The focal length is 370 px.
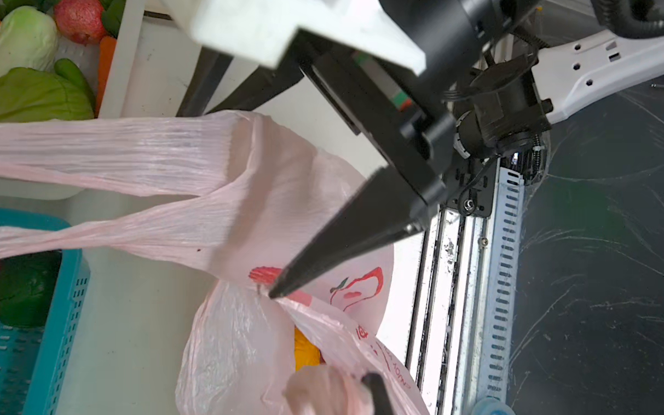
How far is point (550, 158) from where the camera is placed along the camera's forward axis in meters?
0.50

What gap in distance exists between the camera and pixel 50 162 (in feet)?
0.53

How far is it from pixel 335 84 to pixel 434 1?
4.7 centimetres

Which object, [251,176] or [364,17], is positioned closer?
[364,17]

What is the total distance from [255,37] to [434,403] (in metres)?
0.46

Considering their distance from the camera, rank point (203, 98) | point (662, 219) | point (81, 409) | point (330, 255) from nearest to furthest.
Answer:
point (330, 255) < point (203, 98) < point (81, 409) < point (662, 219)

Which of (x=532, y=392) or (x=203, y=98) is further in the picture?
(x=532, y=392)

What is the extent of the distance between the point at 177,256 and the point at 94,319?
0.949 feet

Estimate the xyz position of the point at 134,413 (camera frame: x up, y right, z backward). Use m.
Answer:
(-0.198, -0.203, -0.409)

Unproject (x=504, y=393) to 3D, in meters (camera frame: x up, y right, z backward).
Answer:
(-0.212, 0.213, -0.446)

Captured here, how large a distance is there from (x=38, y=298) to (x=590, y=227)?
64.7 cm

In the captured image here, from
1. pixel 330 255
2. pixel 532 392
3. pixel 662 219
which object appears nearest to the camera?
pixel 330 255

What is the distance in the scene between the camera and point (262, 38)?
8.3 cm

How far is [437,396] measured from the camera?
1.447 ft

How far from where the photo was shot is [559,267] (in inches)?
18.84

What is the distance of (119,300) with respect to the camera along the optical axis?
42.3cm

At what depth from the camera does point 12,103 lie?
0.35 meters

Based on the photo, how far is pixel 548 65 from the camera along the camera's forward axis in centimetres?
33.7

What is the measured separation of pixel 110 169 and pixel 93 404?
1.135 feet

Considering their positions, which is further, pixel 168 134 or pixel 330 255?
pixel 168 134

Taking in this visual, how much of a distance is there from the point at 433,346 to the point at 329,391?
1.318 ft

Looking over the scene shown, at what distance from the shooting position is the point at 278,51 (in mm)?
88

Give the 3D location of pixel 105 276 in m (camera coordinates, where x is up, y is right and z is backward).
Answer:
(-0.069, -0.246, -0.424)
